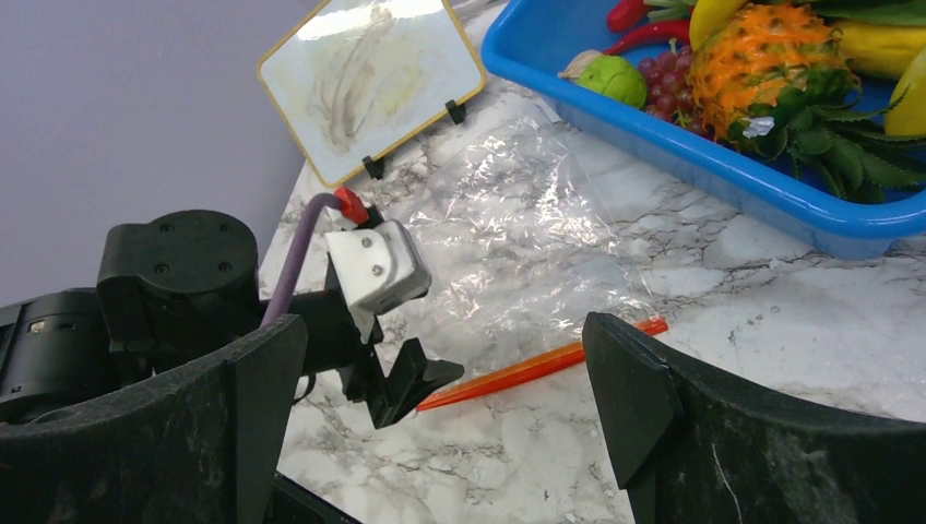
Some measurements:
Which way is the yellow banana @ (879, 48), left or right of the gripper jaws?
Aligning the TCP with the yellow banana @ (879, 48) requires a shift to the right.
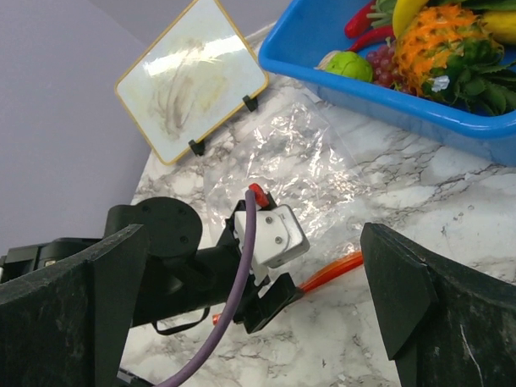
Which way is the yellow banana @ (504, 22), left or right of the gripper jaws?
Aligning the TCP with the yellow banana @ (504, 22) requires a shift to the right.
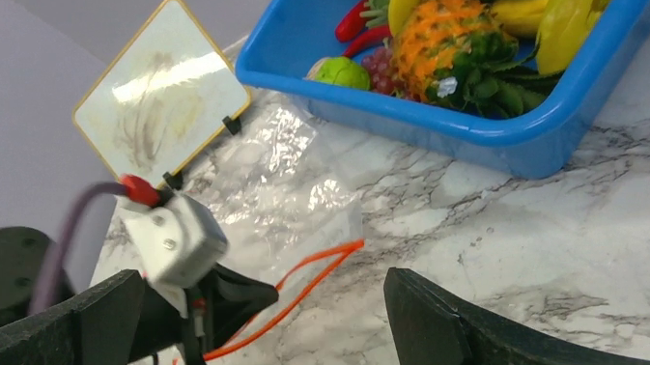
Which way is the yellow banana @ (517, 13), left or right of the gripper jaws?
Aligning the TCP with the yellow banana @ (517, 13) requires a shift to the right.
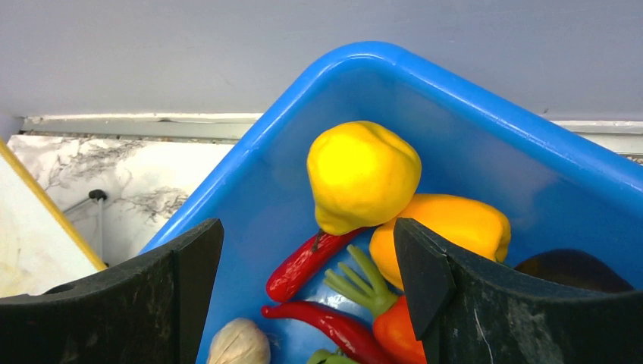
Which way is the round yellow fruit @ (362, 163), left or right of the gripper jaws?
Aligning the TCP with the round yellow fruit @ (362, 163) requires a shift to the right.
